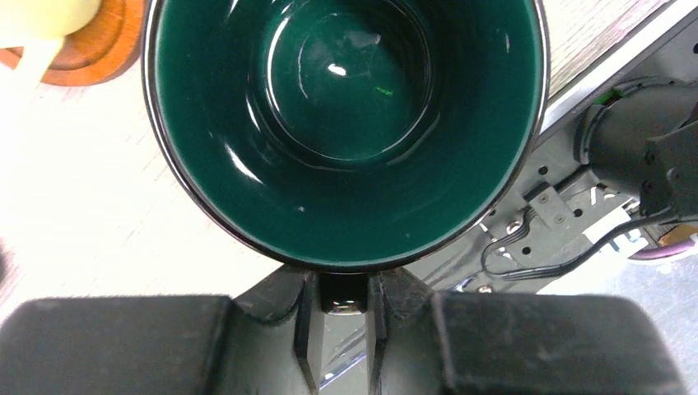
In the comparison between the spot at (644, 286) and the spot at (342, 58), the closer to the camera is the spot at (342, 58).
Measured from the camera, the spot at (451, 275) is 261 mm away.
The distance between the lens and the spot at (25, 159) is 236 mm.
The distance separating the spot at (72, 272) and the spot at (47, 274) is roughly 19 mm.
